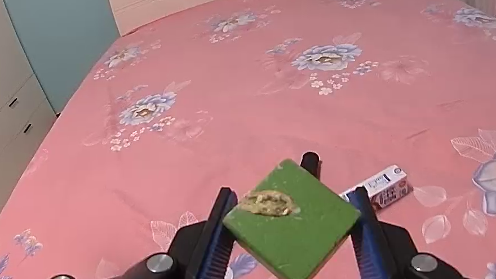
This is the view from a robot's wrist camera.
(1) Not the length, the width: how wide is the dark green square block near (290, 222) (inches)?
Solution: 1.1
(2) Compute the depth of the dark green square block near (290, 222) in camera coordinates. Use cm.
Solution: 9.3
